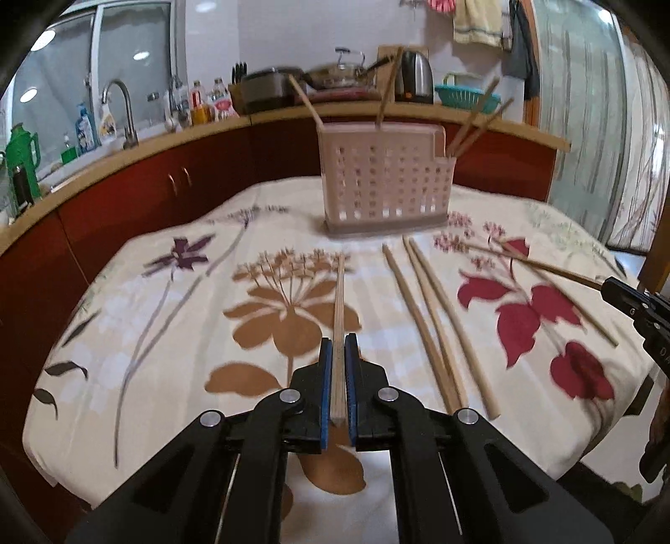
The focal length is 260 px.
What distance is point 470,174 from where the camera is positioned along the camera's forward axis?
0.66 meters

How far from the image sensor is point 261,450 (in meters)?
0.05

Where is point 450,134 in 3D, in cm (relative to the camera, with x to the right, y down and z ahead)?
(33.3, -42.8, 60.9)

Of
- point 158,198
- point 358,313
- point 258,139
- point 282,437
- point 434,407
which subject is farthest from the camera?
point 258,139

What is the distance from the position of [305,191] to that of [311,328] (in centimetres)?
41.5

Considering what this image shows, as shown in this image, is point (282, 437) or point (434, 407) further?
point (434, 407)

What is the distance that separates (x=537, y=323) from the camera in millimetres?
201

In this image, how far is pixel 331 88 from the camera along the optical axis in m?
0.82

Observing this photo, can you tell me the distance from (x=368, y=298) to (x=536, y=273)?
0.23 metres

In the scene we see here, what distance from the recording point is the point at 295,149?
0.86 m

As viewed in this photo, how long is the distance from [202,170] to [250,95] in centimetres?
47.9

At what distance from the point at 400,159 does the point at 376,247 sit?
0.12 m

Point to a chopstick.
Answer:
(339,301)

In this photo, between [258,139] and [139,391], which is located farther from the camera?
[258,139]

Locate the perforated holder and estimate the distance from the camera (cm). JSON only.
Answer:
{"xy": [383, 180], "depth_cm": 29.5}

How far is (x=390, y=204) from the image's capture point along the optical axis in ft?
1.04

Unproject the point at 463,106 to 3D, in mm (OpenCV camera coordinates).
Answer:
(498, -689, 744)

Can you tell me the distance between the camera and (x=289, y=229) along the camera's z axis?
1.223 ft

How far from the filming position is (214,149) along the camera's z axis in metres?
0.74
